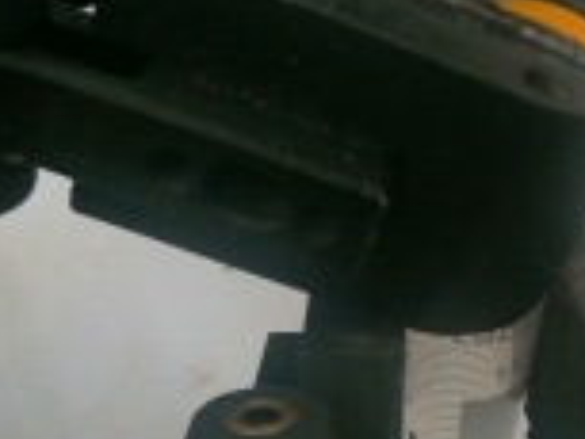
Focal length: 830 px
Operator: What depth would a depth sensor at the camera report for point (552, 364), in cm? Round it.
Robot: around 9 centimeters
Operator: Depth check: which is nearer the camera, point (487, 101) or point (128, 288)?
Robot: point (487, 101)
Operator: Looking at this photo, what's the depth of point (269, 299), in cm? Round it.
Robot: around 23 centimeters
